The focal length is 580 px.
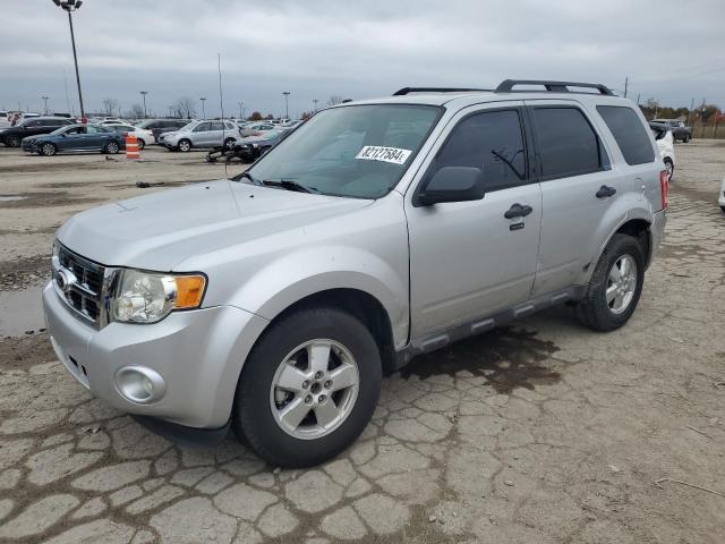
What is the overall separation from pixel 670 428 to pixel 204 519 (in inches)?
99.0

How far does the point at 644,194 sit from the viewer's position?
457 cm

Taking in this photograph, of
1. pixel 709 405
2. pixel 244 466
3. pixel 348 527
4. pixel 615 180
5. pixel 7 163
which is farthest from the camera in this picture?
pixel 7 163

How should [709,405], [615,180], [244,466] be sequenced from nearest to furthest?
[244,466], [709,405], [615,180]

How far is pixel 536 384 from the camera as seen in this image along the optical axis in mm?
3787

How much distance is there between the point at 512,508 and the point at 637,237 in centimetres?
299

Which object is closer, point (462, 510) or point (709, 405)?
point (462, 510)

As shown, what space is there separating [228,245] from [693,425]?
9.02 feet

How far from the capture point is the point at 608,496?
2.67 meters

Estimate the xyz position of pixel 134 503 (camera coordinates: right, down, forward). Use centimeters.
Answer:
(-102, 104, 262)

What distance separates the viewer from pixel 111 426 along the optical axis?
129 inches

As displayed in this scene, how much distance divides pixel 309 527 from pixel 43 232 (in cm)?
745

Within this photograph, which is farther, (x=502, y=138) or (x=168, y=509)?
(x=502, y=138)

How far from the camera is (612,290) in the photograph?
4535mm

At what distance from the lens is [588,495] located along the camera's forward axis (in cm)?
268

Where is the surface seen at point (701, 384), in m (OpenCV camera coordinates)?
(2.20, 0.73, 3.79)

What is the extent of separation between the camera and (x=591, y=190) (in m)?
4.09

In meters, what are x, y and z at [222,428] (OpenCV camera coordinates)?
(-0.61, 0.69, 2.55)

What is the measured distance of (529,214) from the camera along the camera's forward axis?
3.63 meters

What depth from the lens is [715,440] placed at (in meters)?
3.15

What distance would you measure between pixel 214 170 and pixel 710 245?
14.4 metres

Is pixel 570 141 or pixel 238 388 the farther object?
pixel 570 141

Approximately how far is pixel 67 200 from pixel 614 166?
1077 centimetres
